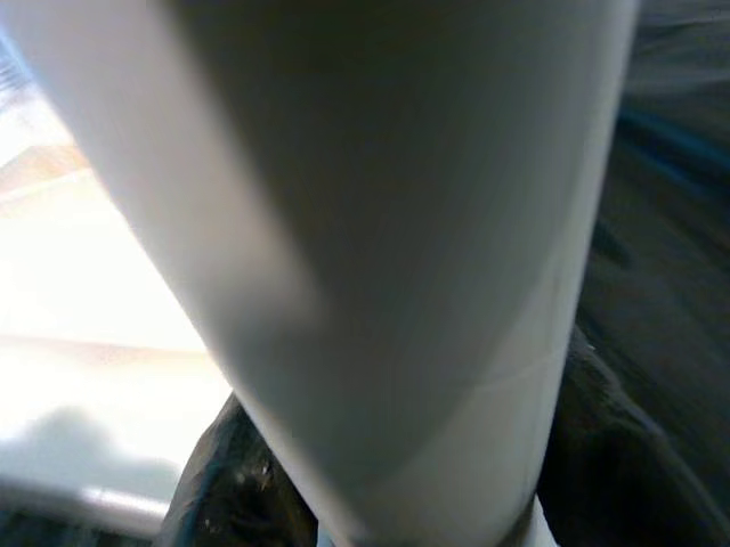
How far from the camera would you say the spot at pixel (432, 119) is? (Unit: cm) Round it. 4 cm
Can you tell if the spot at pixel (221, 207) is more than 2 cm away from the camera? yes
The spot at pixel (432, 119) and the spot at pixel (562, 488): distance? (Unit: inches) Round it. 2 in
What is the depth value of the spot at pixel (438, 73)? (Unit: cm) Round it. 4 cm
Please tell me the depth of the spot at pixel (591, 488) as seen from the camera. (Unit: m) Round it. 0.06 m
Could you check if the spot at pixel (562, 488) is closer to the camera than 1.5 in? no
